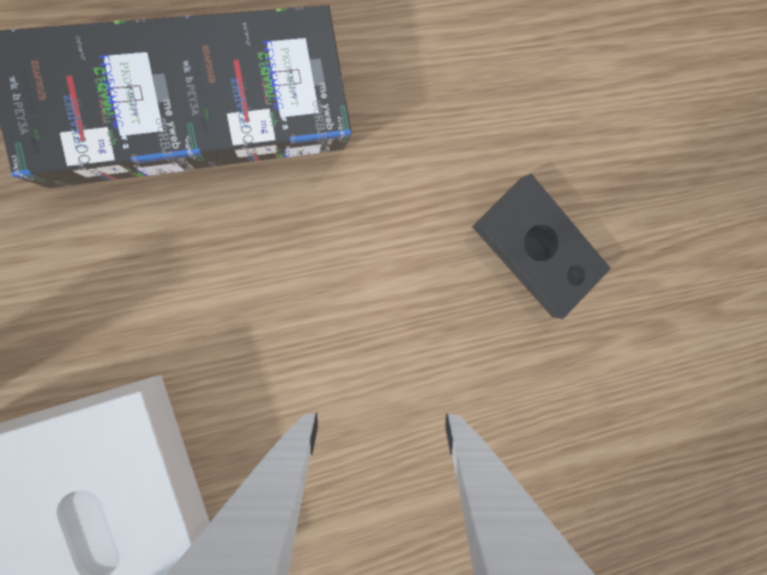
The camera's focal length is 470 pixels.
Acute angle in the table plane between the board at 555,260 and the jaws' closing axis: 46°
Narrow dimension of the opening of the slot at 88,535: 18 millimeters
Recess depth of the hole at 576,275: 4 millimeters
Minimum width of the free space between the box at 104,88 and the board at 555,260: 80 millimeters
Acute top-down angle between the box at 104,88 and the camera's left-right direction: 10°
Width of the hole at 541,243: 20 millimeters
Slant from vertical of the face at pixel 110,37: 90°
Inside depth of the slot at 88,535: 4 millimeters
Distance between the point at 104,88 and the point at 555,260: 227 millimeters
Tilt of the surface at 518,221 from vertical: 90°
